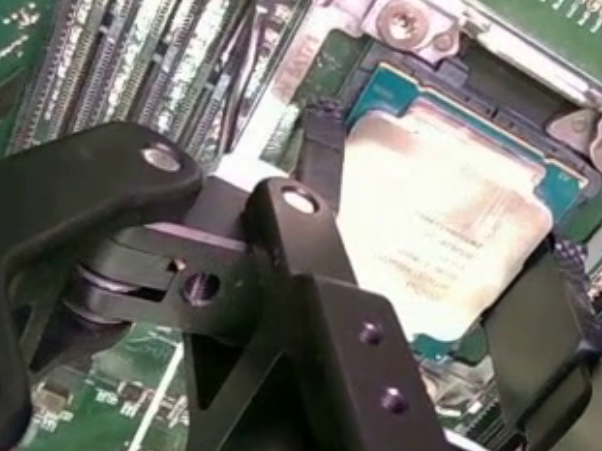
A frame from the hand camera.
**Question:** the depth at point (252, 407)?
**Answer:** 0.090 m

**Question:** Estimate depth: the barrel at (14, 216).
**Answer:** The camera can't see the barrel from here.

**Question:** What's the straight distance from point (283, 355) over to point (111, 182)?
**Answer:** 0.030 m

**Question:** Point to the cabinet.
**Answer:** I can't see the cabinet here.

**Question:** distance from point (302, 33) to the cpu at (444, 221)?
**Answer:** 0.043 m

